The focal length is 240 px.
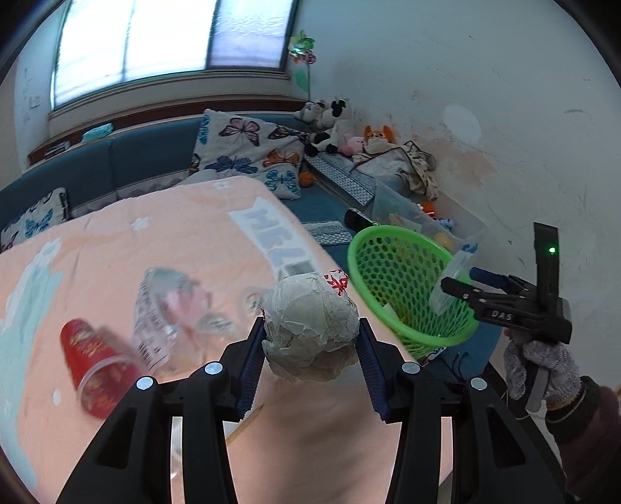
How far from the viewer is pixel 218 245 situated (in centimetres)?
37.1

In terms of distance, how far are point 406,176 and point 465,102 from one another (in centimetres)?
45.8

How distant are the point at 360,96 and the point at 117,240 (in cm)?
136.1

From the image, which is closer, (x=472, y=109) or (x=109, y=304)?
(x=109, y=304)

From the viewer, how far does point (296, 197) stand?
3.762 ft

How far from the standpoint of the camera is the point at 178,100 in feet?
3.931

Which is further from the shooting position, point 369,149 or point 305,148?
point 305,148

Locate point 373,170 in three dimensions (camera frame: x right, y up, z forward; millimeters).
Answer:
(295, 429, 1009)

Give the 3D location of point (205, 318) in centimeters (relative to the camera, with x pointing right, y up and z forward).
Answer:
(-11.9, -6.2, 25.1)

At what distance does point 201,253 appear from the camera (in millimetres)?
349

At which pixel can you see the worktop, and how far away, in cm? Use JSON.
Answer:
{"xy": [163, 255], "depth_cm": 33.2}

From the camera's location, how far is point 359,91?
43.00 inches

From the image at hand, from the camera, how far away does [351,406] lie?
0.727 ft

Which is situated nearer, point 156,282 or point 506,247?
point 156,282

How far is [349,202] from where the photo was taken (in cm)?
111.6

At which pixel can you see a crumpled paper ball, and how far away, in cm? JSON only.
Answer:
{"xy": [310, 329], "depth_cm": 9.1}

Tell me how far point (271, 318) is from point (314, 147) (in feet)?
4.351

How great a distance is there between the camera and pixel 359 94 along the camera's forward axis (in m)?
1.106

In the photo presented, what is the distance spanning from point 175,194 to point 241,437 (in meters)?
0.494
